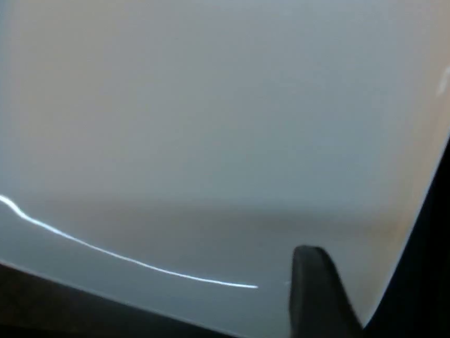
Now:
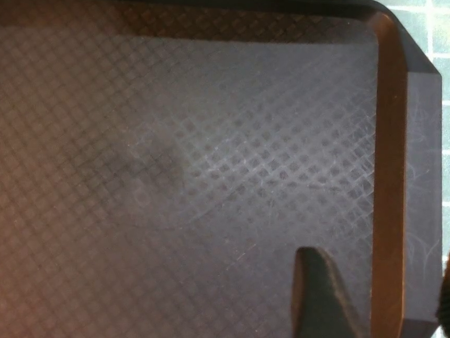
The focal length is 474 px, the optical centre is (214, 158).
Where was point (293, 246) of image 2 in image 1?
[326, 190]
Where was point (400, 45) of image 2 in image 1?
out of view
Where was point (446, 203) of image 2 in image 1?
out of view
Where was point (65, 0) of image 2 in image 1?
out of view
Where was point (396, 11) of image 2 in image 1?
out of view
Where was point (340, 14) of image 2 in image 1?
out of view
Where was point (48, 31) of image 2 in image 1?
out of view
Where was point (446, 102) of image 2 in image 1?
out of view
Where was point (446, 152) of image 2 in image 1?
out of view
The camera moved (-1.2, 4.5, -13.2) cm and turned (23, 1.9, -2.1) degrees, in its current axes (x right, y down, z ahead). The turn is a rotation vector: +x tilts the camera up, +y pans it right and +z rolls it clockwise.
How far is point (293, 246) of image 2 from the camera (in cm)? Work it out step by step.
Match in image 1: (326, 190)
Lens distortion: small
With the camera's turn undone = (326, 190) rotated by (-23, -1.9, 2.1) degrees = (317, 401)
Parallax in y = 401 - 246 = 155 px
Pixels from centre = 401 - 158 = 243 px
Depth = (focal length · move down - pixels from centre · move ahead) / parallax = (474 · 4.5 - 243 · (-13.2)) / 155 = (2133 - (-3207.6)) / 155 = 5340.6 / 155 = 34.5 cm
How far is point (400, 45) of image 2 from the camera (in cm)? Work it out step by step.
Match in image 1: out of view, so can't triangulate
Depth ≈ 36.0 cm
